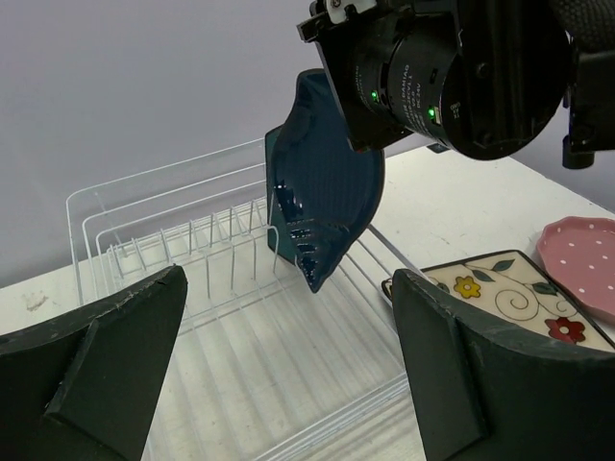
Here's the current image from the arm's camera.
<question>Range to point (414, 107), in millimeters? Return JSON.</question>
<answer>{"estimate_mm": 162}</answer>
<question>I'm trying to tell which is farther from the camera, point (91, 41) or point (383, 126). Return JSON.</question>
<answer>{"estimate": "point (91, 41)"}</answer>
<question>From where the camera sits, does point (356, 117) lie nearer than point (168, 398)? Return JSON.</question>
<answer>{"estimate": true}</answer>
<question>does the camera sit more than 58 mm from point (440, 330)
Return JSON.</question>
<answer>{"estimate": true}</answer>
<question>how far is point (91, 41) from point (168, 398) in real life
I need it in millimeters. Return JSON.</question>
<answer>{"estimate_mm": 400}</answer>
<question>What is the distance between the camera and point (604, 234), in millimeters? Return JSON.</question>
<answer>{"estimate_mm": 546}</answer>
